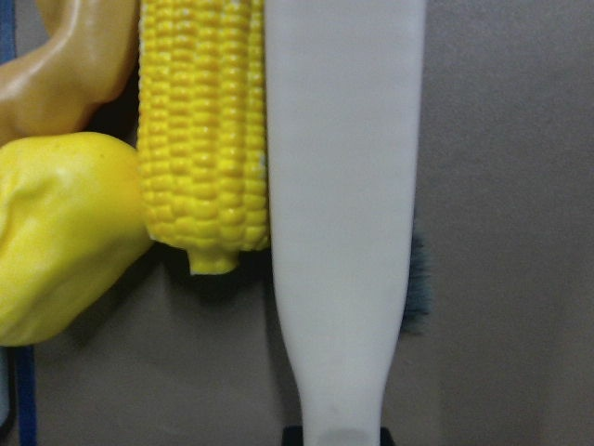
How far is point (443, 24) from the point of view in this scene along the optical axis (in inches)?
6.32

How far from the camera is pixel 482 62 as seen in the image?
159 mm

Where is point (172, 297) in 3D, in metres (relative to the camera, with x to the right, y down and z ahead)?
(-0.054, 0.033, 0.186)

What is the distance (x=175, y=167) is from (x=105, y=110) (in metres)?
0.08

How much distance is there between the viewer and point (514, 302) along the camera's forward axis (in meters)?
0.16

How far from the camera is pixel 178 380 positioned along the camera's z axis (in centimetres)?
18.7

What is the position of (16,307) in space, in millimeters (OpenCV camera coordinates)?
(-93, 28, 141)

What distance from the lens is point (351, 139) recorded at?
0.11 metres

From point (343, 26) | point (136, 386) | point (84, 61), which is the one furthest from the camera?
point (136, 386)

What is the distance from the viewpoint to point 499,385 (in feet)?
0.54

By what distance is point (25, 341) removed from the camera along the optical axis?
15.3cm

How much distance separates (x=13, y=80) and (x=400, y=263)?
0.471ft

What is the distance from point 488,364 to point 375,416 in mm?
69

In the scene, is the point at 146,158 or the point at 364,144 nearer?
the point at 364,144

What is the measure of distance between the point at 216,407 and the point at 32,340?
7.8cm

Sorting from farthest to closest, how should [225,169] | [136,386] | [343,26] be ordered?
[136,386] > [225,169] > [343,26]

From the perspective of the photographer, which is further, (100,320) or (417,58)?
(100,320)

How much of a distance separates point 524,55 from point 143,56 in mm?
133

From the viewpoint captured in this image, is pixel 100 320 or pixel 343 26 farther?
pixel 100 320

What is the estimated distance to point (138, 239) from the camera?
0.15 metres

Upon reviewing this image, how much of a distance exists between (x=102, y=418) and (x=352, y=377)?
5.42 inches

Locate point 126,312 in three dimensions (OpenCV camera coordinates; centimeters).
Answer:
(-7.6, 4.0, 18.9)

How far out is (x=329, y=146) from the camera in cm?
10.7
